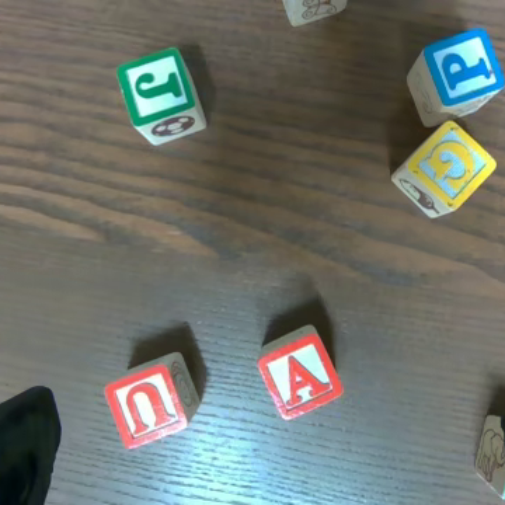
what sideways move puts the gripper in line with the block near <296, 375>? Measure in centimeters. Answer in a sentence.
The lateral move that lines the hand up with the block near <296, 375> is 0.9 centimetres right.

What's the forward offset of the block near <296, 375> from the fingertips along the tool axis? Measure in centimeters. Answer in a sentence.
Ignoring sideways offset, the block near <296, 375> is ahead of the fingertips along the gripper's pointing direction by 8.4 centimetres.

